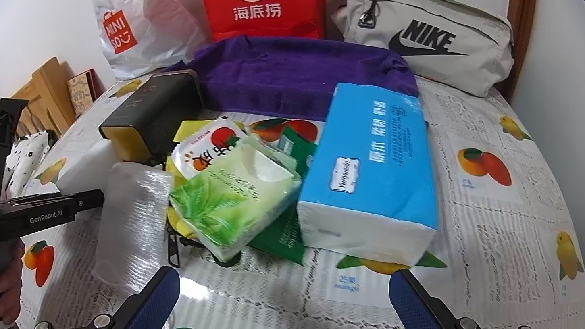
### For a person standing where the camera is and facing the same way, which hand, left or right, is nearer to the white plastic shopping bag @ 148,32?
left

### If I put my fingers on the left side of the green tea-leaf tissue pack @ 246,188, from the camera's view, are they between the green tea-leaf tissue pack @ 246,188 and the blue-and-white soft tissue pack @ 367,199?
no

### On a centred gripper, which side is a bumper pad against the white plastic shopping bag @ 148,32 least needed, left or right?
right

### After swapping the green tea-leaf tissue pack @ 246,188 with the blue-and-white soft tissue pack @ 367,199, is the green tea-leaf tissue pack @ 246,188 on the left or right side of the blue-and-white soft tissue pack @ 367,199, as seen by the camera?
right

